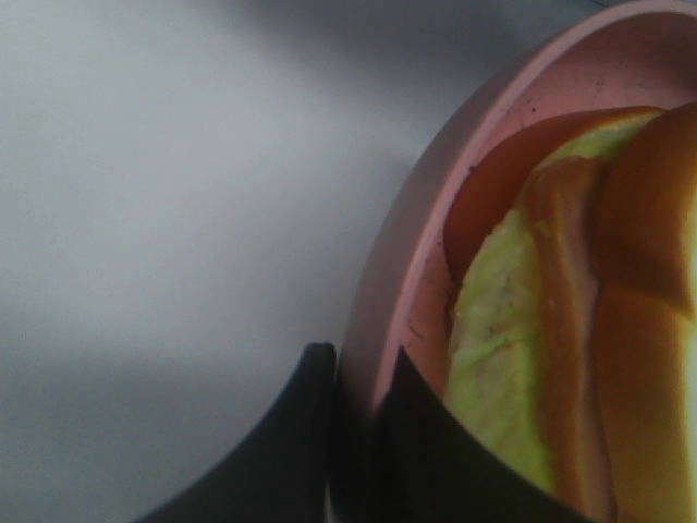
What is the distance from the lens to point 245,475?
2.73 inches

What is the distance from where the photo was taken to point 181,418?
0.782ft

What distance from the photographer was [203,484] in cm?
6.8

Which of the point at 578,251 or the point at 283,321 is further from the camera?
the point at 283,321

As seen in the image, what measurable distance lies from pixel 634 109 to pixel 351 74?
0.15 meters

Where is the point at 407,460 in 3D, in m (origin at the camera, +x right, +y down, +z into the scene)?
(0.008, 0.029, 0.073)

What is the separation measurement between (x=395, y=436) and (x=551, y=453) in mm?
63

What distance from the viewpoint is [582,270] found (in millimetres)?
123

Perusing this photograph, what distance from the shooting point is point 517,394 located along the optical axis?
0.13 m

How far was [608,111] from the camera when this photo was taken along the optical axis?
0.14 meters

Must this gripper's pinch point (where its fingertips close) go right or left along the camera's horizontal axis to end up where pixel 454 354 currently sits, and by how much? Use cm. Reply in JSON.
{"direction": "right", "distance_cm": 2.4}

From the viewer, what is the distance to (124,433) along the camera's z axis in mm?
226

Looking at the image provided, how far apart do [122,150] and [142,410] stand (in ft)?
0.35

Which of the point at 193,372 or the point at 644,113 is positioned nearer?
the point at 644,113

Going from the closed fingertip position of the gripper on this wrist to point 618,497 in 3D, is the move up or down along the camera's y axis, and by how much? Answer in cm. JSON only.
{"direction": "down", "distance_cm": 2.6}

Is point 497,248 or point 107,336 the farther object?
point 107,336

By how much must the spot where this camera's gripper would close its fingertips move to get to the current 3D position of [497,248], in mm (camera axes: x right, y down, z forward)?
(34, -29, 5)

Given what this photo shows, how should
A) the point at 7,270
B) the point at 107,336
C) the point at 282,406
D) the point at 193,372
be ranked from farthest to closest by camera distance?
the point at 193,372, the point at 107,336, the point at 7,270, the point at 282,406

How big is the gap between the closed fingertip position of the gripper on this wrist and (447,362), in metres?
0.03

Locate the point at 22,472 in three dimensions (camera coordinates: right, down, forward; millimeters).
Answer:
(-123, 87, 206)

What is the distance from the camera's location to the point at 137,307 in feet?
0.73

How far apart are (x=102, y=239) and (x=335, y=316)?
117 mm

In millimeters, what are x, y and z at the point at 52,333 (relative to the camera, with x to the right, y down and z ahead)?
(-111, 35, 206)

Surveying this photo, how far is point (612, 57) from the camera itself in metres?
0.14

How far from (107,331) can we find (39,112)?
0.09 metres

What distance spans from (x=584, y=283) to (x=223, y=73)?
0.17 metres

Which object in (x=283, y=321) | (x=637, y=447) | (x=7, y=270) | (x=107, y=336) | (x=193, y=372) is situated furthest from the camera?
(x=283, y=321)
